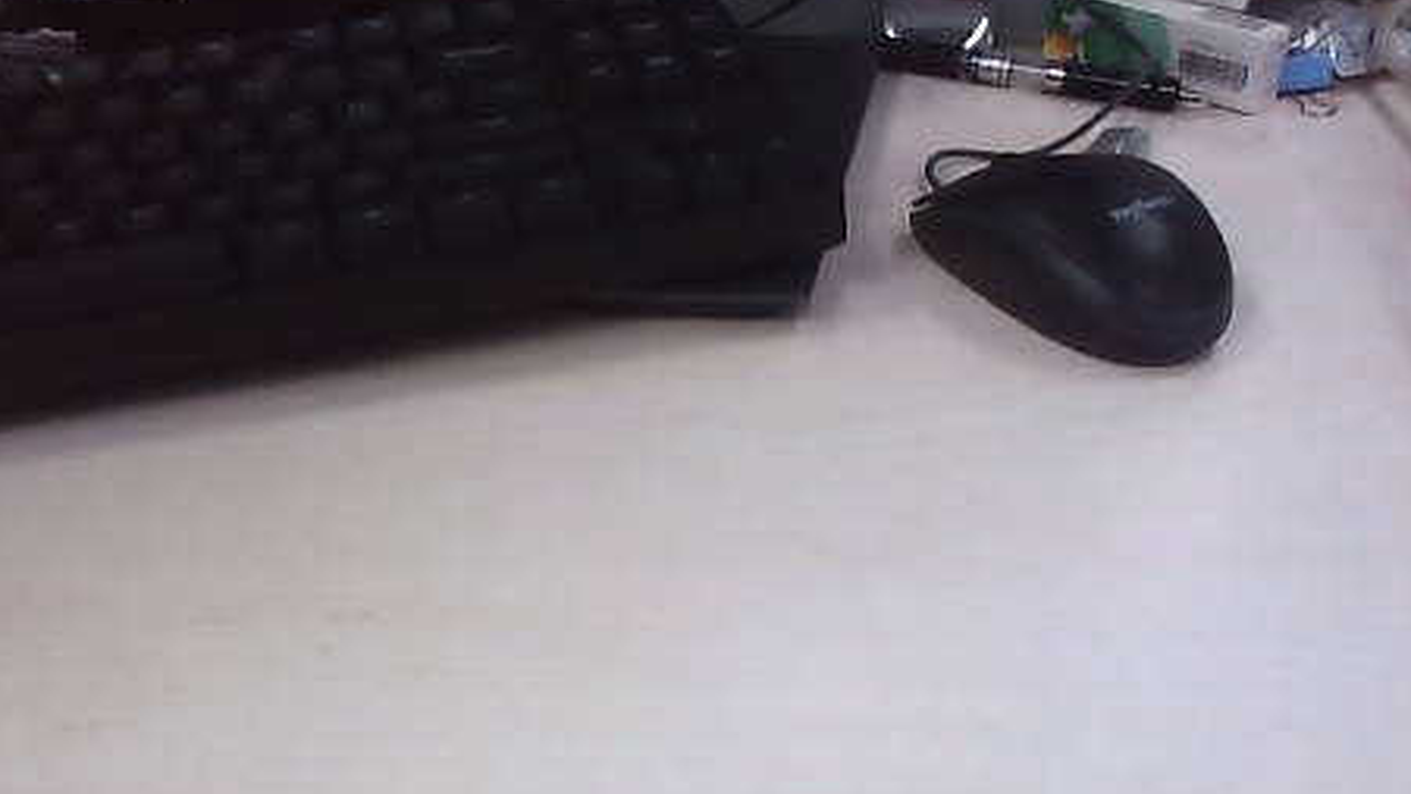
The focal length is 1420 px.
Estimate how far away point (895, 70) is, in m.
0.57
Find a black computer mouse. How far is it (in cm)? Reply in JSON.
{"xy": [1092, 249], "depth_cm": 38.5}
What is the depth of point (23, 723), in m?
0.30
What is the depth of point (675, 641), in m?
0.31
